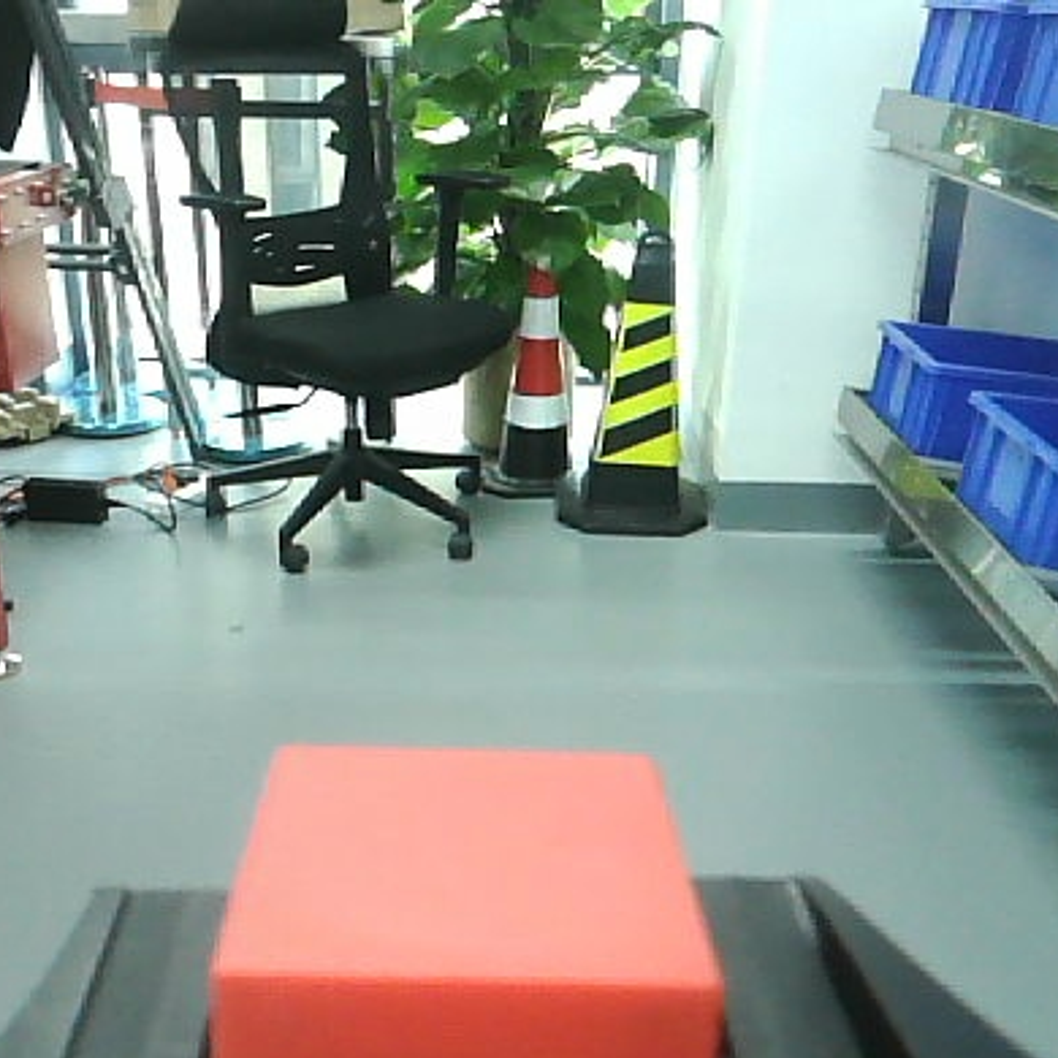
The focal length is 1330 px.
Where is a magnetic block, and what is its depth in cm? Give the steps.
Position in the image: (470, 1015)
Opposite edges: (212, 1025), (722, 1025)
Size in the image = 722 - 212 = 510 px
True size: about 3.5 cm
Depth = focal length * true size / size in the image = 1330 * 3.5 / 510 = 9.1 cm
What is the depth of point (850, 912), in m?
0.104
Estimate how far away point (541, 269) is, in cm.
298.5
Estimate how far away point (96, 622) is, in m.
2.525
